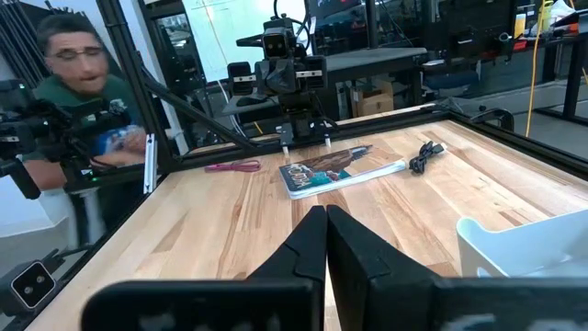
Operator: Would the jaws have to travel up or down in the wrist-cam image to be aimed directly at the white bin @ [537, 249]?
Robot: down
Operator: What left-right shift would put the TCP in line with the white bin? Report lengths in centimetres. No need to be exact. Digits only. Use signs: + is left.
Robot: -21
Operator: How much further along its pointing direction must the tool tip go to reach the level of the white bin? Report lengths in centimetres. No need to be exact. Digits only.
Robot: 13
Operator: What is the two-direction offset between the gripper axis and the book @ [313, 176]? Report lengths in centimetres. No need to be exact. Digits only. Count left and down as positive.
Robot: [-1, 16]
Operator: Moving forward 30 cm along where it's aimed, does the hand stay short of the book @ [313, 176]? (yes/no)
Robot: Yes.
